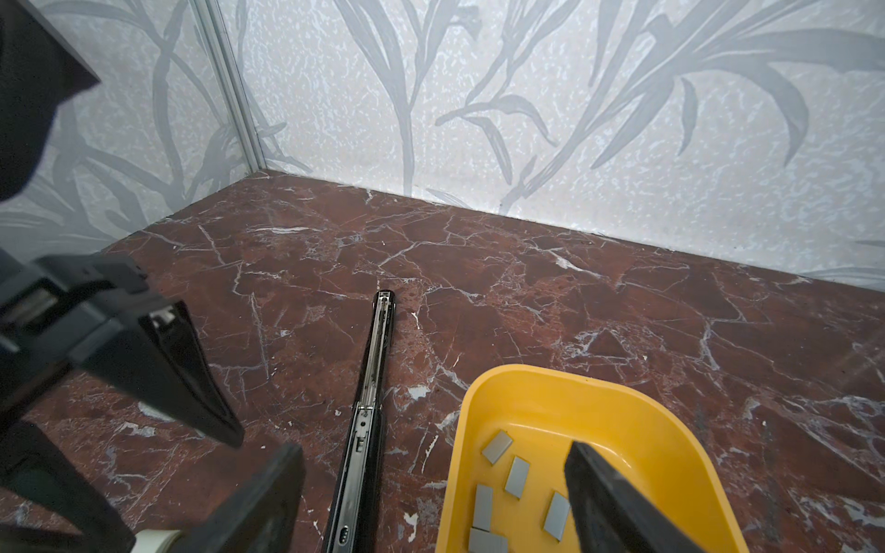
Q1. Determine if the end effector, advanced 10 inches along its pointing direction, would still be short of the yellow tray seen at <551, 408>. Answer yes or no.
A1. No.

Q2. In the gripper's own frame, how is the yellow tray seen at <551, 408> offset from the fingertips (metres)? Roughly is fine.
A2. 0.11 metres right, 0.13 metres down, 0.13 metres forward.

